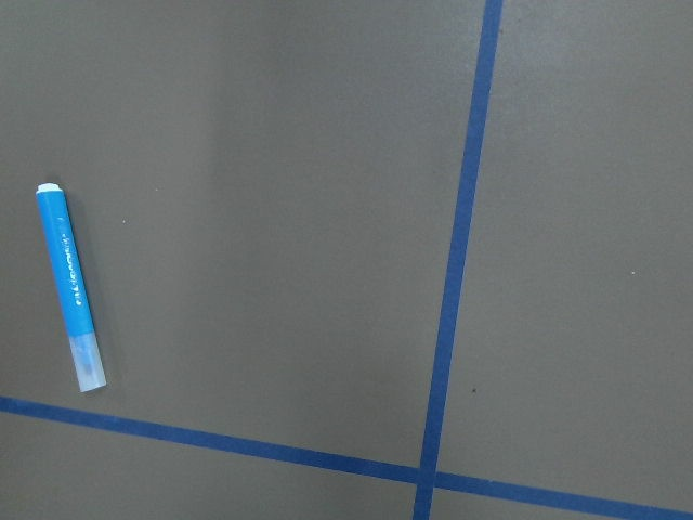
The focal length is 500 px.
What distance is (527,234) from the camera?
29.7 centimetres

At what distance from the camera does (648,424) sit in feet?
0.955

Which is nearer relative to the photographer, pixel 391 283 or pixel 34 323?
pixel 391 283

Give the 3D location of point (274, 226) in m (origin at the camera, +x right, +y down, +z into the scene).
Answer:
(-0.045, -0.020, 0.312)

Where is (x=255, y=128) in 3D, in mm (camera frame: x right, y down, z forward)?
(-57, -81, 313)

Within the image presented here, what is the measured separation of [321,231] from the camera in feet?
1.014

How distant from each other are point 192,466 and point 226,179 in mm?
184

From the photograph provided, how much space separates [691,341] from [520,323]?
0.097m

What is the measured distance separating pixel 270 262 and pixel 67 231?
132 mm

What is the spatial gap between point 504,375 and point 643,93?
183 millimetres

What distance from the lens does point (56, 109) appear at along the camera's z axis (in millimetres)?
326

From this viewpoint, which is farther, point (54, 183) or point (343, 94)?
point (54, 183)

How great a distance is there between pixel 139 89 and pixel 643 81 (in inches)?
12.10

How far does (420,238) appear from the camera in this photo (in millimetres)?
303

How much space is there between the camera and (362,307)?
307 millimetres

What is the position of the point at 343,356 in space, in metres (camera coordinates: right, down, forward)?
(-0.002, 0.061, 0.308)

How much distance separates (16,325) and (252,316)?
161 mm

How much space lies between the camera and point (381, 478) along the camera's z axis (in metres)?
0.307

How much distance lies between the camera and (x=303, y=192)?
310mm

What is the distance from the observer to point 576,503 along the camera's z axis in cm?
29.5

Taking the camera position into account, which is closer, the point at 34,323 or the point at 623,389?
the point at 623,389
